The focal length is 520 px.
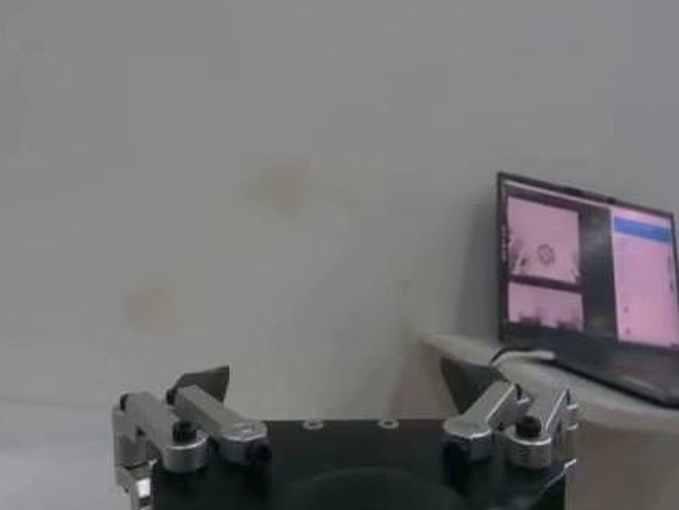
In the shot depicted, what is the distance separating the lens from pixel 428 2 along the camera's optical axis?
0.783 meters

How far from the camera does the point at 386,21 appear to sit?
30.05 inches

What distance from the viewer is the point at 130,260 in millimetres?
660

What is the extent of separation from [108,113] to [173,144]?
0.088 metres

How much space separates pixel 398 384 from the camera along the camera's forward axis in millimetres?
792

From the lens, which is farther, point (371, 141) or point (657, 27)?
point (657, 27)

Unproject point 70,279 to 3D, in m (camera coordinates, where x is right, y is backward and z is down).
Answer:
(-0.339, -0.637, 0.031)

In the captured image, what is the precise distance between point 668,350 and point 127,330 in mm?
806

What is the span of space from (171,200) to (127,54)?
192mm

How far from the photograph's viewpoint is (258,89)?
2.319 feet

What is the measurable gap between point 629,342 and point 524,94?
1.370 ft

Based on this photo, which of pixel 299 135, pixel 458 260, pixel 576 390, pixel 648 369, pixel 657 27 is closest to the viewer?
pixel 576 390

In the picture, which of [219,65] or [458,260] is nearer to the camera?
[219,65]

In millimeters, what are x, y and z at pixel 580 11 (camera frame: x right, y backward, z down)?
(397, -875, -402)

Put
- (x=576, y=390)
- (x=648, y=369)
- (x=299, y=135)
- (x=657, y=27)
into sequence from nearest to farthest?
(x=576, y=390) < (x=648, y=369) < (x=299, y=135) < (x=657, y=27)

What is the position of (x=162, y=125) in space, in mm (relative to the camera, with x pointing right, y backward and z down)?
(-232, -667, -168)

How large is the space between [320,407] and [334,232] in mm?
254

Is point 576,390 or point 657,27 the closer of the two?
point 576,390

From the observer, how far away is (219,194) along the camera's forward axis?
69.5 centimetres

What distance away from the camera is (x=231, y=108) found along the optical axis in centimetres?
69.6

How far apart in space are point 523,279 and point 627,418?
12.72 inches

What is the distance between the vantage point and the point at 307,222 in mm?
737

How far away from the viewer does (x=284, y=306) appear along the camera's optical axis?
28.72 inches
